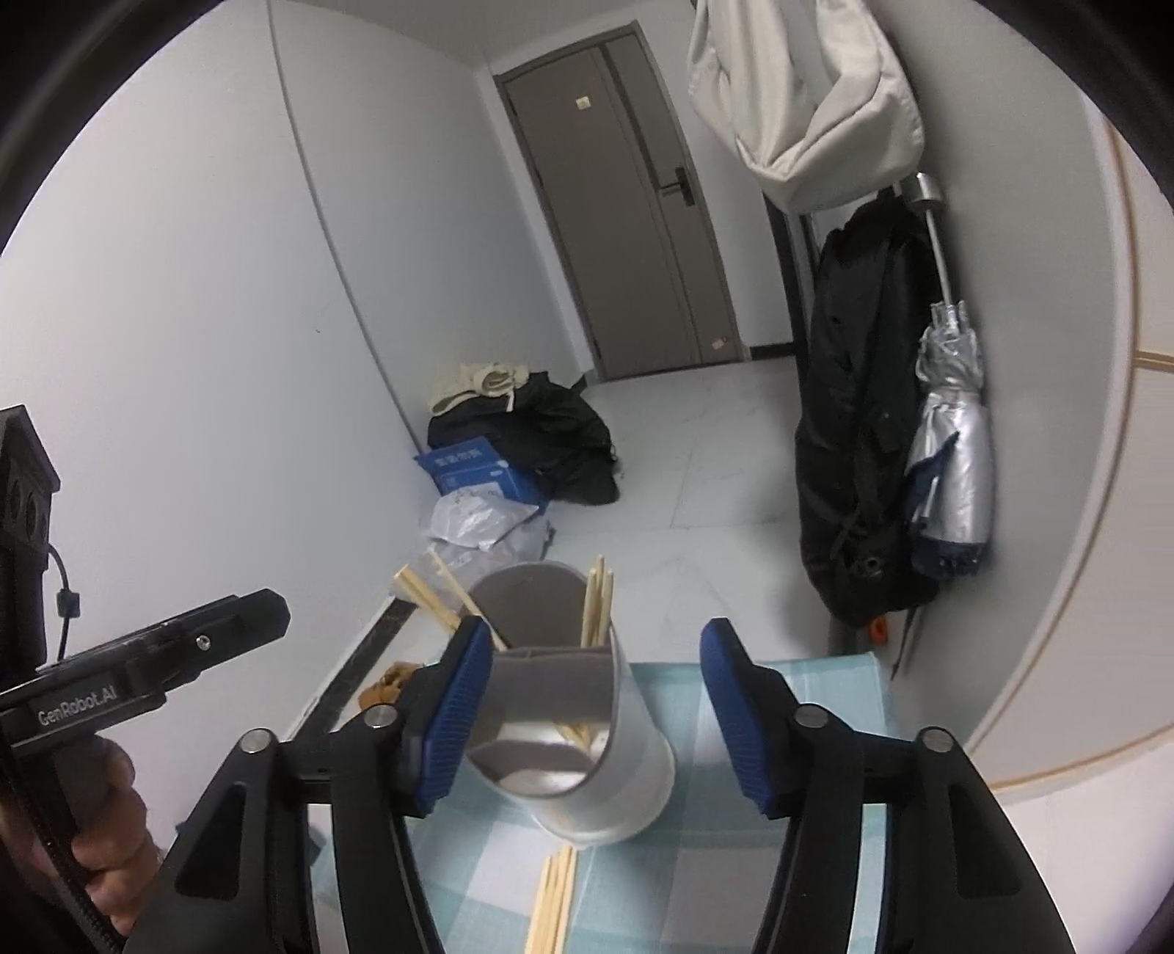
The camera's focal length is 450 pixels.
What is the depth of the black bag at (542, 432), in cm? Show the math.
True size ~ 51.3 cm
Endpoints: (465, 401), (615, 462)
Size in the image = sqrt((615 - 465)**2 + (462 - 401)**2) = 162 px
Depth = focal length * true size / size in the image = 450 * 51.3 / 162 = 142.5 cm
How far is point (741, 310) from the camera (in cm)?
212.8
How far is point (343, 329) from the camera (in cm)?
109.0
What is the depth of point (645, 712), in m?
0.257
